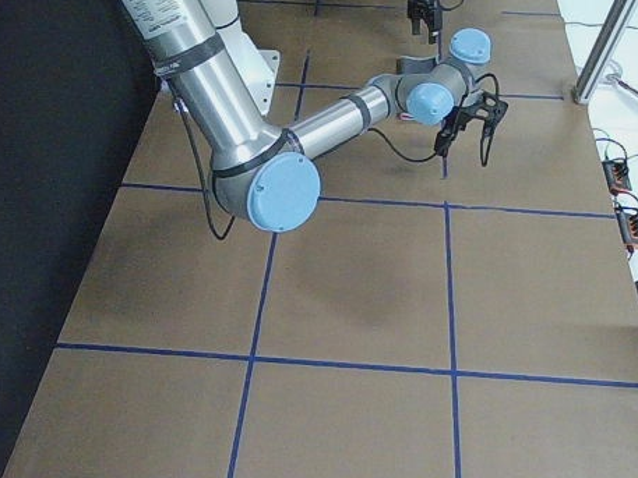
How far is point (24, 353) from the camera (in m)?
1.094
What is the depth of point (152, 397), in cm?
97.9
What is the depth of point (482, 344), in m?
1.038
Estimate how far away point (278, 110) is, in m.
1.420
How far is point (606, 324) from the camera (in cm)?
106.3
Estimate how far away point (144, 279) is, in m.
1.121
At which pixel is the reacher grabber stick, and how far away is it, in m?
(613, 73), 1.649 m
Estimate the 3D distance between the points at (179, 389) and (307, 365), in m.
0.248
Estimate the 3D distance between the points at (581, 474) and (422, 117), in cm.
69.6
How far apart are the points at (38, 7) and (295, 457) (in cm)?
98.3
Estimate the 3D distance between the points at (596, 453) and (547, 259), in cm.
40.2
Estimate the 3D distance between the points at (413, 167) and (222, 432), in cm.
74.3
